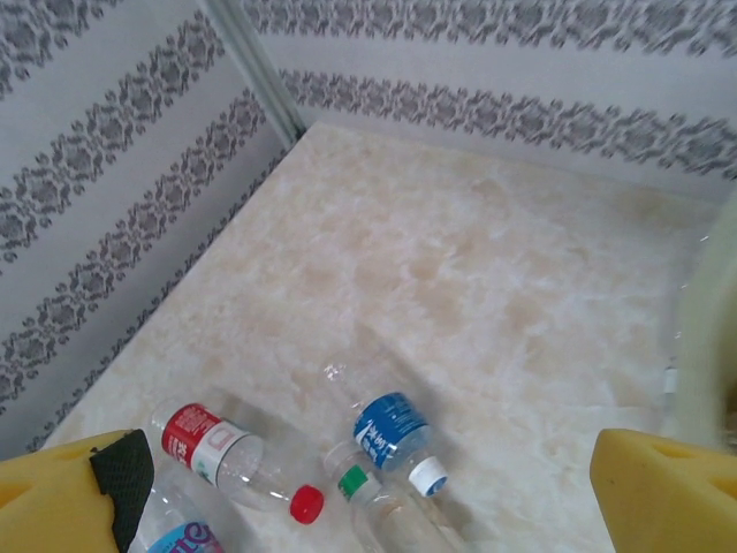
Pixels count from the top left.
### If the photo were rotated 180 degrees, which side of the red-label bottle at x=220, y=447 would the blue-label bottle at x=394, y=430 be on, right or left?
left

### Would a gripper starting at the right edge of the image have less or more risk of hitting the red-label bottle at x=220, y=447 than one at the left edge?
less

